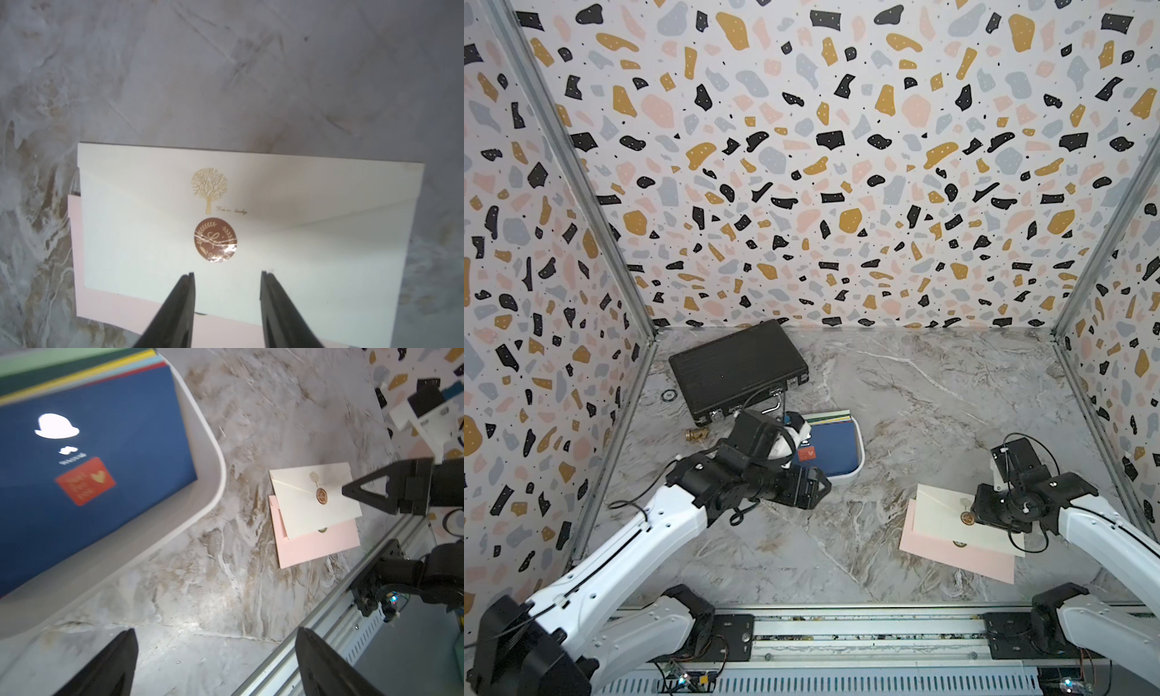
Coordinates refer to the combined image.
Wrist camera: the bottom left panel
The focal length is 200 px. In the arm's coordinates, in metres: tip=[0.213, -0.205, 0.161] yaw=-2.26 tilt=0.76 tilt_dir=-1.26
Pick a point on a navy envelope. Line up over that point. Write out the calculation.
Navy envelope: at (33, 517)
Going straight down, the gripper lands at: (159, 593)
Error right in the picture ≈ -0.106 m
Error up in the picture ≈ 0.068 m
Picture right, in the arm's axes = (cos(yaw), sin(yaw)) = (cos(-2.26), sin(-2.26)) = (-0.636, -0.772)
Picture up, in the arm's axes = (-sin(yaw), cos(yaw)) = (0.772, -0.636)
Move = error right × picture right + error up × picture up = -0.106 × (-0.636, -0.772) + 0.068 × (0.772, -0.636) = (0.120, 0.039) m
Goal = tip + move = (0.213, -0.205) + (0.120, 0.039) = (0.333, -0.166) m
Length of the move = √(0.120² + 0.039²) = 0.126 m
Lined up before moving (within 0.02 m)? 0.126 ≥ 0.02, so no
